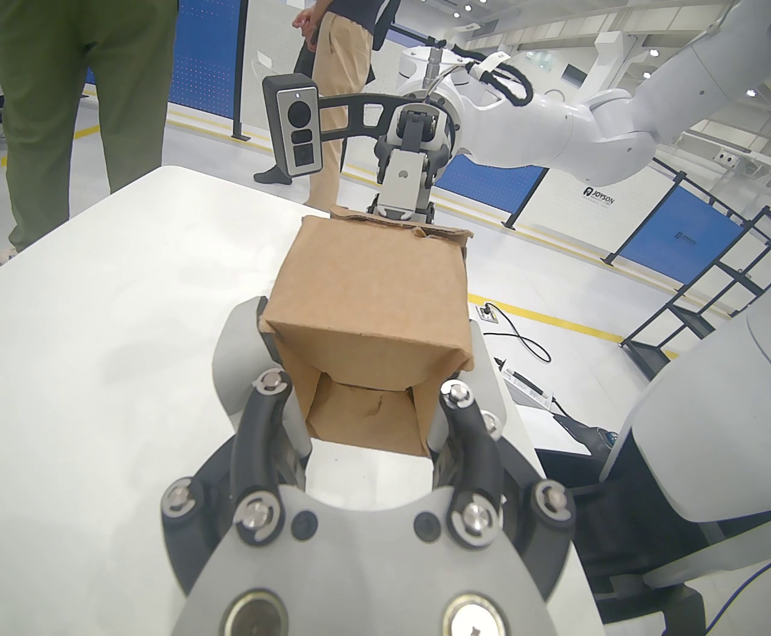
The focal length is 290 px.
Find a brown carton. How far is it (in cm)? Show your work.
Location: (365, 314)
Endpoints: (264, 311), (471, 349)
Span in the image = sqrt((471 - 264)^2 + (349 - 311)^2) = 210 px
Actual span: about 7.5 cm
Distance from the camera = focal length * actual span / span in the image = 290 * 7.5 / 210 = 10.4 cm
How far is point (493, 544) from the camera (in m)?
0.055
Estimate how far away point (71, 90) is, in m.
0.575
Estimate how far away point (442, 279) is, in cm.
11.5
